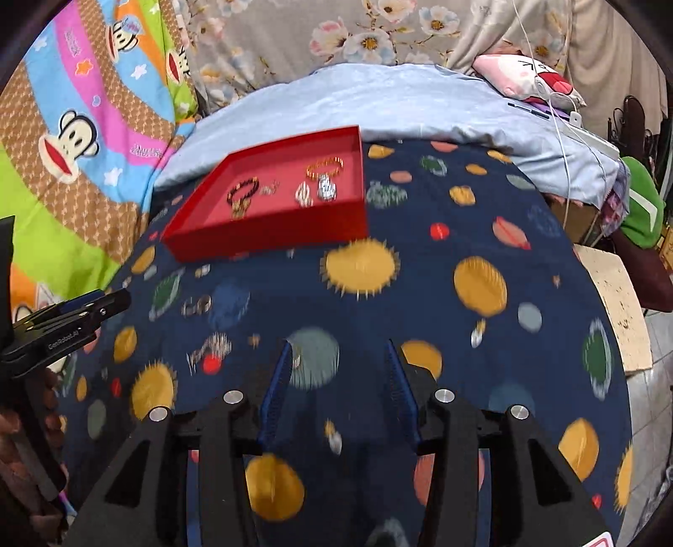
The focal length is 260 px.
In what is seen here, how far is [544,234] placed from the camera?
22.3 centimetres

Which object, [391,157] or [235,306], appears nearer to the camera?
[235,306]

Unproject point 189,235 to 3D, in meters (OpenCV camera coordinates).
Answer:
(-0.166, -0.053, 0.253)

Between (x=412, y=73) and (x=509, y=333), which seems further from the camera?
(x=412, y=73)

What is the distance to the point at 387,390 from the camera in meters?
0.164

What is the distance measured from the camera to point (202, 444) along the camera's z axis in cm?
5.4

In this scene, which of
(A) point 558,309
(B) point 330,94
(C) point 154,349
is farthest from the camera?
(B) point 330,94

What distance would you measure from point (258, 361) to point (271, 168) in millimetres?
353

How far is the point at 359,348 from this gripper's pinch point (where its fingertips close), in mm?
61

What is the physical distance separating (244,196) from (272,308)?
22.2 cm

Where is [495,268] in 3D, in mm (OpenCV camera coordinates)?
(143, -14, 206)

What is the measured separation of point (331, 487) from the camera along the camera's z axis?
0.127 meters

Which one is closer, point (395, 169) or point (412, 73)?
point (395, 169)

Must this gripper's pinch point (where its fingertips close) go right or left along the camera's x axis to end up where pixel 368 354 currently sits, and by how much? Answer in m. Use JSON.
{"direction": "right", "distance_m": 0.021}

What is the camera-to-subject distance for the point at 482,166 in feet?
1.066

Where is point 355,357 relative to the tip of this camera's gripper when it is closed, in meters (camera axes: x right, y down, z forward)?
(0.012, 0.017, 0.054)

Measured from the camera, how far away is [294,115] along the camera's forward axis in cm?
53.4

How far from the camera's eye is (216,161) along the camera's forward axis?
44.6 centimetres

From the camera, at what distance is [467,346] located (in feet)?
0.559

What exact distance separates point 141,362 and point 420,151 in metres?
0.478

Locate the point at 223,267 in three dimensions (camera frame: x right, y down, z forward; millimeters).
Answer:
(-127, -17, 269)

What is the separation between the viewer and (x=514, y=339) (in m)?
0.164

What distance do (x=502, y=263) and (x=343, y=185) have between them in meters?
0.223

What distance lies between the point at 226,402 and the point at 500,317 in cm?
19.7

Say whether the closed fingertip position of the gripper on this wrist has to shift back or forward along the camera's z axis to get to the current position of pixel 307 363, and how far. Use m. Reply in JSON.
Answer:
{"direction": "forward", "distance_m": 0.058}

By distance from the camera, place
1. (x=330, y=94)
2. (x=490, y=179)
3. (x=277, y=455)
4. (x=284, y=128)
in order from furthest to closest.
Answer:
(x=330, y=94) > (x=284, y=128) > (x=490, y=179) > (x=277, y=455)

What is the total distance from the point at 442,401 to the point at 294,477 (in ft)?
0.408
